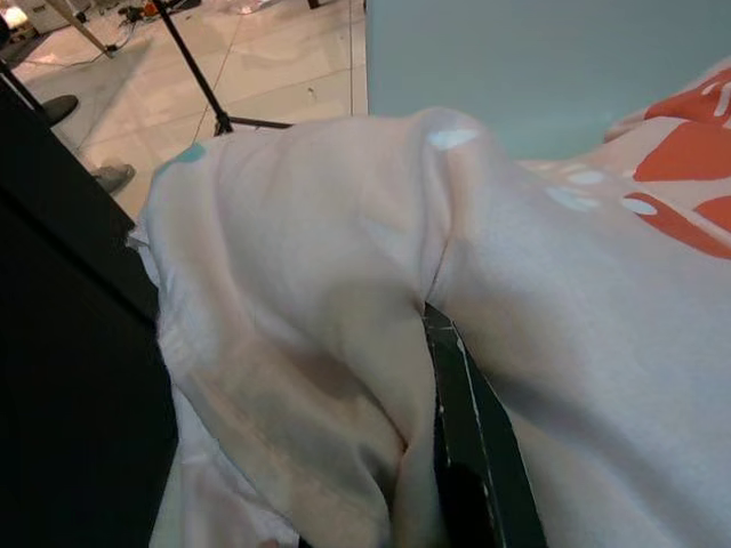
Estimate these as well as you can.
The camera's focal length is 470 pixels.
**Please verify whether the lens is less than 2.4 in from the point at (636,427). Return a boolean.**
false

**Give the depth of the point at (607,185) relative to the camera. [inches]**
5.5

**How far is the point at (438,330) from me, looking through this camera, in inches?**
3.4

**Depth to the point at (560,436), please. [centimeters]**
8.3

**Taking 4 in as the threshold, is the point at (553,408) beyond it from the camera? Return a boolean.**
false

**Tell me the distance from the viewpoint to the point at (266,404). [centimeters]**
8.6

